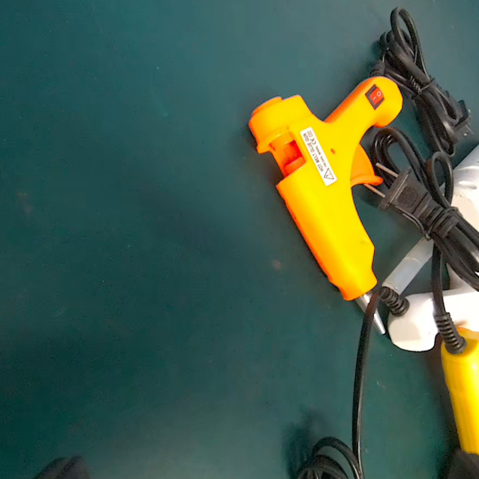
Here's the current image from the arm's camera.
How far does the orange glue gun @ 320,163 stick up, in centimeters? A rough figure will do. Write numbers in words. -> Two centimetres
